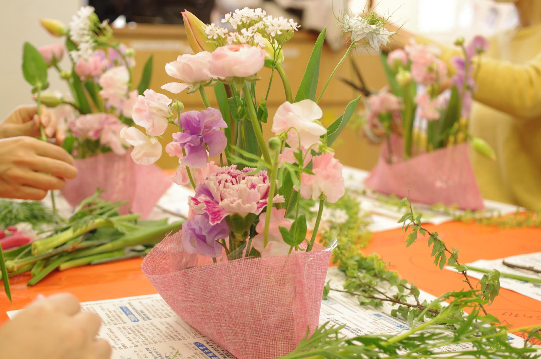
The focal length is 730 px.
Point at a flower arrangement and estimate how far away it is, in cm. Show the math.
Position in the image: (95, 109)
Edges: (68, 25), (126, 212)
Apparent size = sqrt((126 - 68)**2 + (212 - 25)**2) = 196 px
Physical size ~ 25.6 cm
Distance = focal length * physical size / apparent size = 730 * 25.6 / 196 = 95.3 cm
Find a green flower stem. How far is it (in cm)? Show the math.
Position in the image: (270, 199)
Edges: (264, 247), (277, 149)
Apparent size = sqrt((277 - 264)**2 + (247 - 149)**2) = 99 px
Physical size ~ 7.0 cm
Distance = focal length * physical size / apparent size = 730 * 7.0 / 99 = 51.6 cm
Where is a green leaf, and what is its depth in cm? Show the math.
Position in the image: (311, 72)
Edges: (303, 99), (324, 27)
Apparent size = sqrt((324 - 303)**2 + (99 - 27)**2) = 75 px
Physical size ~ 6.1 cm
Distance = focal length * physical size / apparent size = 730 * 6.1 / 75 = 59.4 cm
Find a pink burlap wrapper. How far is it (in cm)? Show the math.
Position in the image: (428, 176)
Edges: (373, 168), (478, 186)
Apparent size = sqrt((478 - 373)**2 + (186 - 168)**2) = 107 px
Physical size ~ 16.1 cm
Distance = focal length * physical size / apparent size = 730 * 16.1 / 107 = 109.8 cm
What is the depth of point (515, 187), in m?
1.42
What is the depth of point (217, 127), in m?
0.55
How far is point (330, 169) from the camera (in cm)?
54.5
